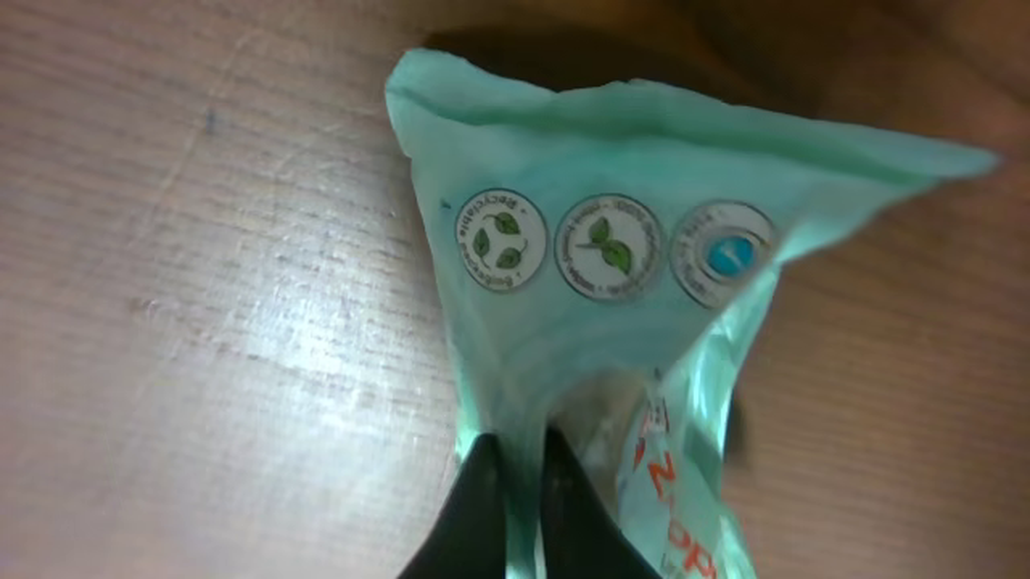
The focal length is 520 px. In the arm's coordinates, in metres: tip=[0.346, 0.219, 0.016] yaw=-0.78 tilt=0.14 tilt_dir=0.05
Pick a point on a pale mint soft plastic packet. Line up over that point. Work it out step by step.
Pale mint soft plastic packet: at (628, 198)
Going straight down, the gripper lands at: (498, 398)
Gap right in the image: about 0.021 m
Gap up in the image: about 0.050 m
Image right, in the arm's axes = (cos(yaw), sin(yaw)) = (cos(-0.78), sin(-0.78)) = (0.711, -0.703)
Image up, in the arm's axes = (-sin(yaw), cos(yaw)) = (0.703, 0.711)
Move = gap right * image right + gap up * image up = 0.021 * (0.711, -0.703) + 0.050 * (0.703, 0.711) = (0.050, 0.021) m
New position = tip + move = (0.346, 0.219) + (0.050, 0.021) = (0.396, 0.240) m
Length of the move = sqrt(0.050^2 + 0.021^2) = 0.054 m
Already lined up (within 0.02 m)? 0.054 >= 0.02, so no
